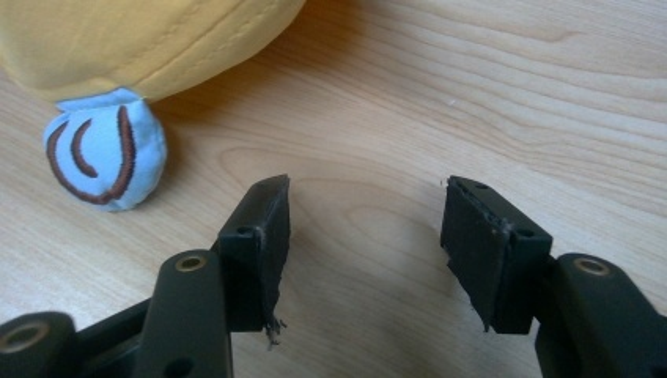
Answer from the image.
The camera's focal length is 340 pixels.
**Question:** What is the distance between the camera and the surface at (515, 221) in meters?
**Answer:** 0.070 m

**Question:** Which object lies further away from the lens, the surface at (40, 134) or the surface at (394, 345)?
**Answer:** The surface at (40, 134)

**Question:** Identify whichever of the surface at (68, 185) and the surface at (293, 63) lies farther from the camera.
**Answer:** The surface at (293, 63)

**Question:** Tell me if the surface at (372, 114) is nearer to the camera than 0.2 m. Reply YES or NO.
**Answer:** YES

